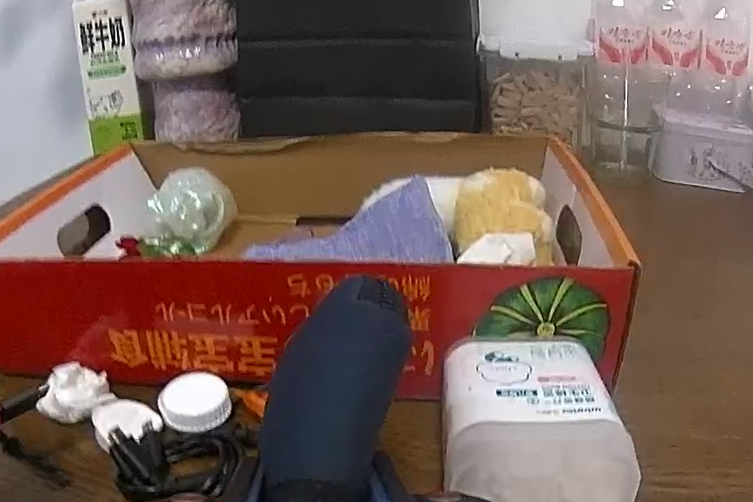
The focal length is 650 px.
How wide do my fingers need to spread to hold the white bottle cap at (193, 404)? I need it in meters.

The white bottle cap at (193, 404): about 0.032 meters.

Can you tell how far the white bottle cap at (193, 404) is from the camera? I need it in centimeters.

Maybe 27.6 centimeters.

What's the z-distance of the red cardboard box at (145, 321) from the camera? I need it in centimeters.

Its depth is about 29.9 centimeters.

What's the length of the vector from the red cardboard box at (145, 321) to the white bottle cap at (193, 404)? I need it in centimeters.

~5.0 centimeters

